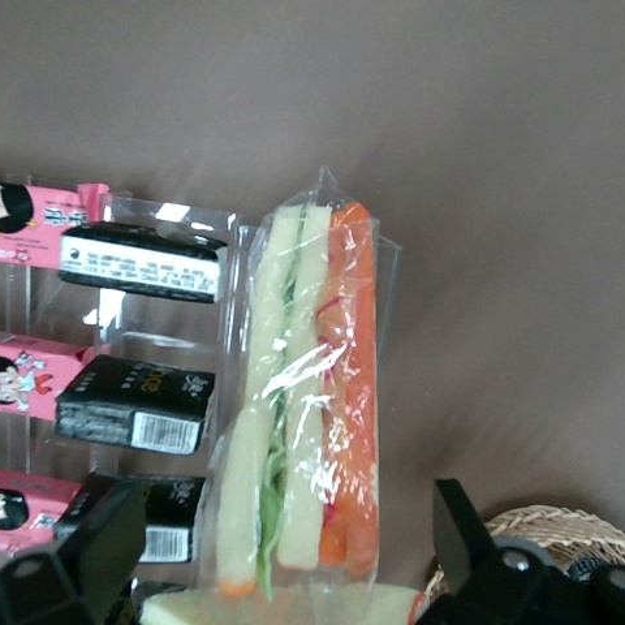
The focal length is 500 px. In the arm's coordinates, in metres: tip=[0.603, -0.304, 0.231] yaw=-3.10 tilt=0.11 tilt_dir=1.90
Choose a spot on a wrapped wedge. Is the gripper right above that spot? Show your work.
Wrapped wedge: at (305, 404)
Spot straight below the gripper: (293, 479)
Offset right in the picture ≈ 0.005 m
Offset up in the picture ≈ 0.019 m
Picture right, in the arm's axes = (cos(yaw), sin(yaw)) = (cos(-3.10), sin(-3.10)) = (-0.999, -0.042)
Picture up, in the arm's axes = (-sin(yaw), cos(yaw)) = (0.042, -0.999)
Move = offset right · picture right + offset up · picture up = 0.005 · (-0.999, -0.042) + 0.019 · (0.042, -0.999) = (-0.004, -0.019) m
New position = tip + move = (0.603, -0.304) + (-0.004, -0.019) = (0.599, -0.323) m
Length of the move = √((-0.004)² + (-0.019)²) = 0.019 m
Lined up (within 0.02 m)? 0.019 < 0.02, so yes
